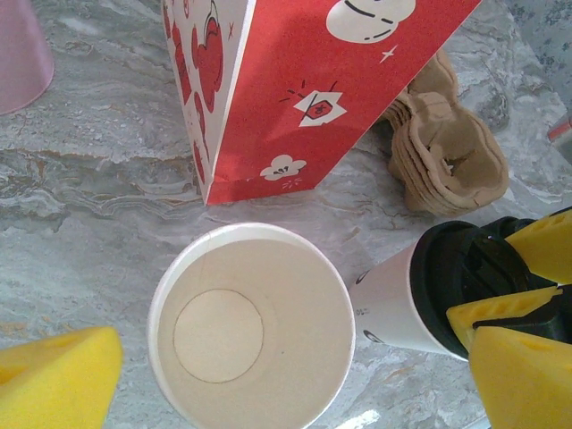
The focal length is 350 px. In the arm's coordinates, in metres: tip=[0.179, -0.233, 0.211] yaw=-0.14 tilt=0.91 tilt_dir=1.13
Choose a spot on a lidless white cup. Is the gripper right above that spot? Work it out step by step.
Lidless white cup: at (251, 331)
Where the gripper would land: (210, 357)
Offset right in the picture ≈ 0.026 m
Offset up in the picture ≈ 0.018 m
Picture right, in the arm's axes = (cos(yaw), sin(yaw)) = (cos(-0.14), sin(-0.14)) = (0.990, -0.140)
Picture up, in the arm's axes = (-sin(yaw), cos(yaw)) = (0.140, 0.990)
Move = offset right × picture right + offset up × picture up = 0.026 × (0.990, -0.140) + 0.018 × (0.140, 0.990) = (0.028, 0.014) m
Goal = tip + move = (0.179, -0.233) + (0.028, 0.014) = (0.207, -0.219) m
Distance to move = √(0.028² + 0.014²) = 0.031 m
Lined up (within 0.02 m)? 0.031 ≥ 0.02, so no
